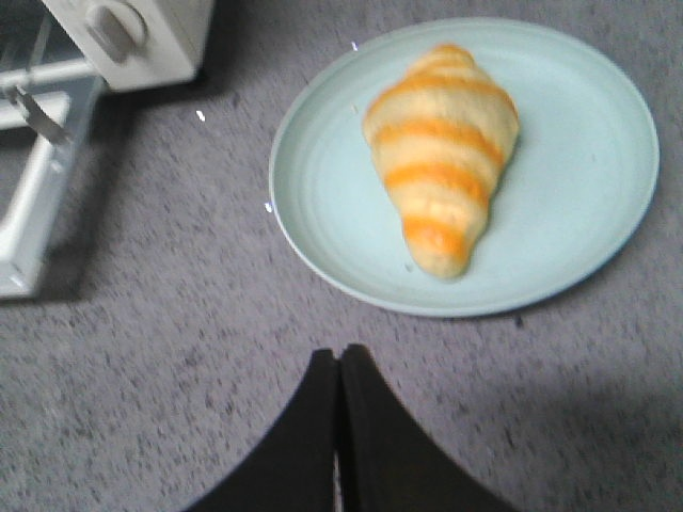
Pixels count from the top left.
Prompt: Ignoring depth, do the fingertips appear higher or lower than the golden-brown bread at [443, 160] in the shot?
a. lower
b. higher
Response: a.

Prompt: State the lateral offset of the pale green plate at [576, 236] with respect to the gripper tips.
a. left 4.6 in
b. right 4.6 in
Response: b.

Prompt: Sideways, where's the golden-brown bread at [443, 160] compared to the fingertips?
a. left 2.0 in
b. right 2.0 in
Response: b.

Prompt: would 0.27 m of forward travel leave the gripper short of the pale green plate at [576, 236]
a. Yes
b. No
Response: b.

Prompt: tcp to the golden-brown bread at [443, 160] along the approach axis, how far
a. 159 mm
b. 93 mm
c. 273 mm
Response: a.

